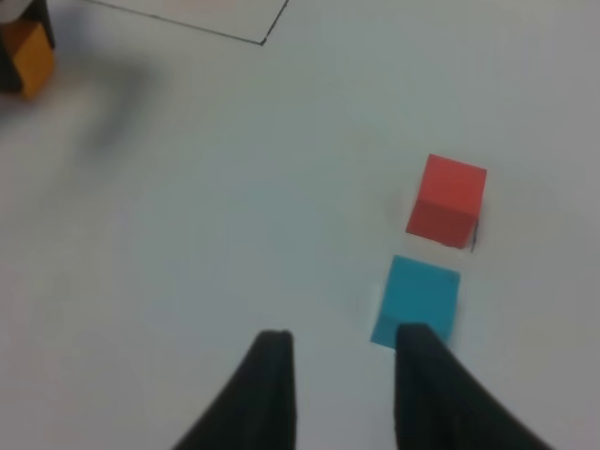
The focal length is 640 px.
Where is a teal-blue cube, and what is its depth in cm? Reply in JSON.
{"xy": [416, 302], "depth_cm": 36.2}
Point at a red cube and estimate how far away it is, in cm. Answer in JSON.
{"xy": [448, 199], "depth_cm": 40.9}
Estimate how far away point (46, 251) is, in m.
0.400
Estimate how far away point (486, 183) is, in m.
0.466
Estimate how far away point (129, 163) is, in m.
0.451
